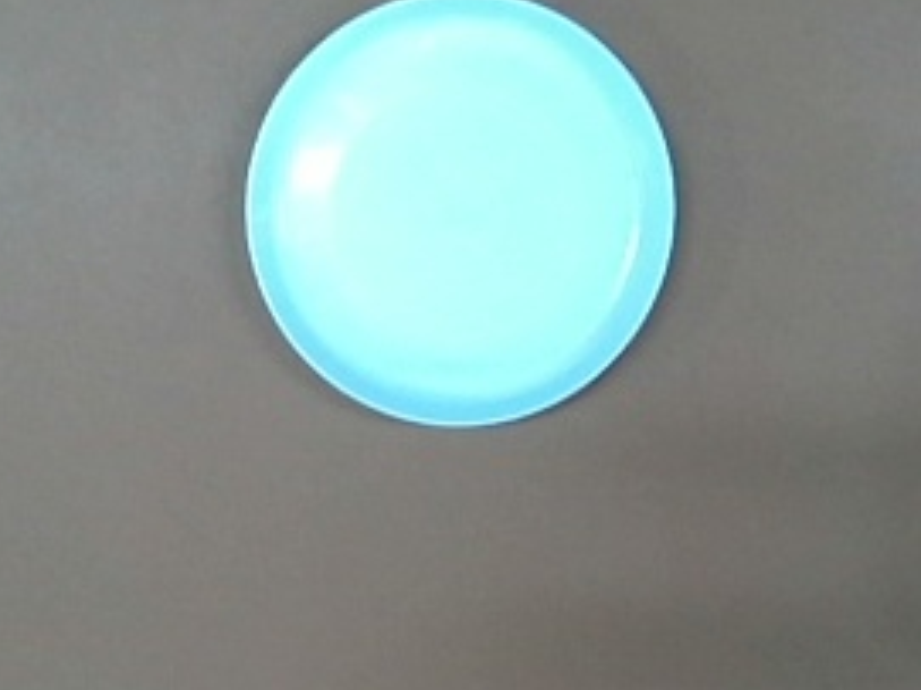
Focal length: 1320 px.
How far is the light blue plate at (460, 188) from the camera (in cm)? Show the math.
Real span ≈ 18.5 cm
Opposite edges: (249, 209), (674, 209)
Span in the image = 674 − 249 = 425 px
Distance = focal length × real span ÷ span in the image = 1320 × 18.5 ÷ 425 = 57.5 cm
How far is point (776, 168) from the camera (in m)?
0.584
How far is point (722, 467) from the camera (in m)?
0.606
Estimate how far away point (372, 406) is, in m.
0.584
